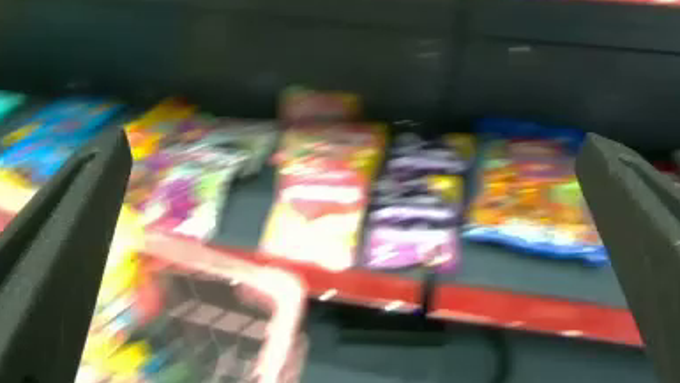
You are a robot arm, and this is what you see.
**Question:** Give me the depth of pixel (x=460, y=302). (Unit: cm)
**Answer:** 68.6 centimetres.

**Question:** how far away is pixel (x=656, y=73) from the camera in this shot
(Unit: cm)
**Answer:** 78.3 centimetres.

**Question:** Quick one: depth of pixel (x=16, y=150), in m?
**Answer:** 0.798 metres.

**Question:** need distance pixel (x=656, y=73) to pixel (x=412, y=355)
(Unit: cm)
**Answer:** 60.3 centimetres.

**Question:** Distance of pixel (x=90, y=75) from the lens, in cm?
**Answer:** 89.9 centimetres.

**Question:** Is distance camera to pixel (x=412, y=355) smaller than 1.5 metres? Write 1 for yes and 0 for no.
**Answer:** 1

